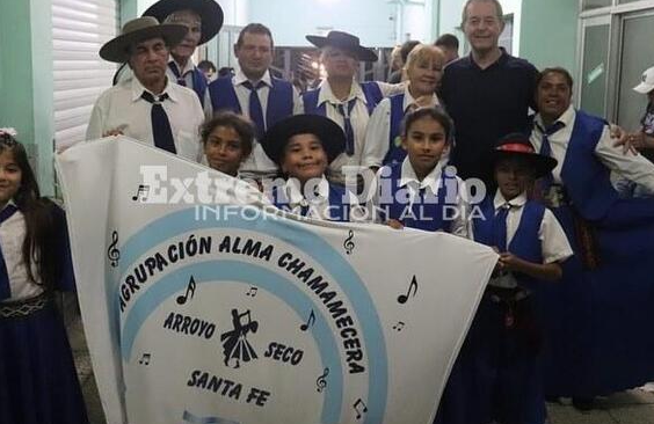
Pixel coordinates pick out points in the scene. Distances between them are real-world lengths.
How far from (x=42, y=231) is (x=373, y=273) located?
100 cm

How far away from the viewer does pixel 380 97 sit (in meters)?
3.63

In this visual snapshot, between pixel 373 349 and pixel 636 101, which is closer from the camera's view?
pixel 373 349

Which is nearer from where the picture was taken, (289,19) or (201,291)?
(201,291)

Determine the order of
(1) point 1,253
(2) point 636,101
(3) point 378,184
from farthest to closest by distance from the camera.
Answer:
(2) point 636,101, (3) point 378,184, (1) point 1,253

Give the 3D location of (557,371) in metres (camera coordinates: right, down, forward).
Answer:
(0.99, 0.68, 3.28)

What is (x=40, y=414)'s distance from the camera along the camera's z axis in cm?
232

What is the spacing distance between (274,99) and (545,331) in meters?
1.53

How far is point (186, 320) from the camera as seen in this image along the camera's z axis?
2264 mm

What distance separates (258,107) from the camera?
335 centimetres

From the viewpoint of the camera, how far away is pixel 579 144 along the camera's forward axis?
3.03 m

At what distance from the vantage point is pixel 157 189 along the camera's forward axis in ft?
7.40

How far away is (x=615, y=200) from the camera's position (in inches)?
123

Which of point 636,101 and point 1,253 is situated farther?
point 636,101

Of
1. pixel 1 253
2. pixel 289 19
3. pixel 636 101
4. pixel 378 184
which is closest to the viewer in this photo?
pixel 1 253

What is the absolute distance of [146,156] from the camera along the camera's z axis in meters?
2.26

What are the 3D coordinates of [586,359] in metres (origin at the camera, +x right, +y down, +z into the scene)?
(1.11, 0.63, 3.26)

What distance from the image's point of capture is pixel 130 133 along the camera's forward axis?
2982mm

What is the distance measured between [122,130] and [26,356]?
104cm

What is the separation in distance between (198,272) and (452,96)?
1564 mm

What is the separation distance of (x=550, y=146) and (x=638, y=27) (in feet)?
9.58

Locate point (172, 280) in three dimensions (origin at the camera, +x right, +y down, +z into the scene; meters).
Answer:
(-0.46, 0.21, 2.25)

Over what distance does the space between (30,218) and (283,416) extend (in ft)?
3.16
